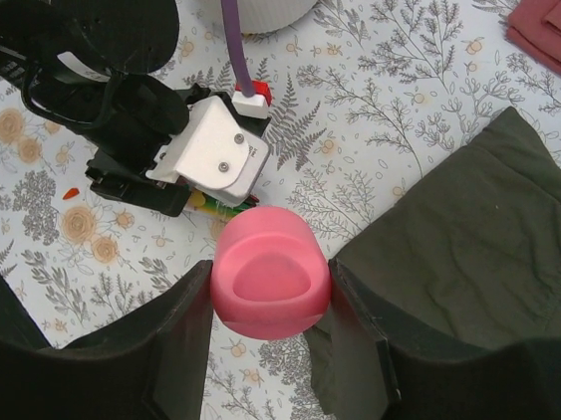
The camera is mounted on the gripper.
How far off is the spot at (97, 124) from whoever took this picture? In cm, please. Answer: I'd estimate 23.1 cm.
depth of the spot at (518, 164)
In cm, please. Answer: 32.6 cm, roughly.
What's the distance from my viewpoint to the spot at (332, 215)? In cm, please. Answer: Its depth is about 37.4 cm.
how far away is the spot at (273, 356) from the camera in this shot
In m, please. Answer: That's 0.372 m.
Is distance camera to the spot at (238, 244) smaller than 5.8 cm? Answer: No
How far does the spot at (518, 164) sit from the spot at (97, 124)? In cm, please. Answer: About 32.2 cm.
